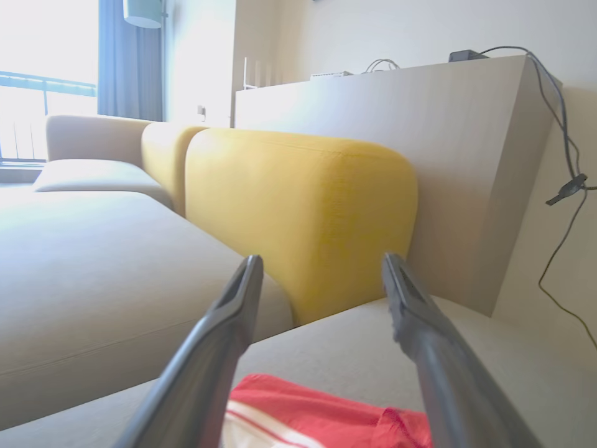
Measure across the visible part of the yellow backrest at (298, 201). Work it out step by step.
True size ≈ 39.5 cm
Opposite edges: (290, 299), (305, 135)
Size in the image = √((305 - 290)² + (299 - 135)²) = 165 px
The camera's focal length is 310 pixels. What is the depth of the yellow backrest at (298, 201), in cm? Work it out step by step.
Depth = focal length · true size / size in the image = 310 · 39.5 / 165 = 74.2 cm
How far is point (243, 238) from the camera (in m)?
0.911
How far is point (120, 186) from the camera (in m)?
1.349
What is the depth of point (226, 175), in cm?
100.7
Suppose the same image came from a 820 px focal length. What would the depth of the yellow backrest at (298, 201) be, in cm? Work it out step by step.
Depth = focal length · true size / size in the image = 820 · 39.5 / 165 = 196.3 cm
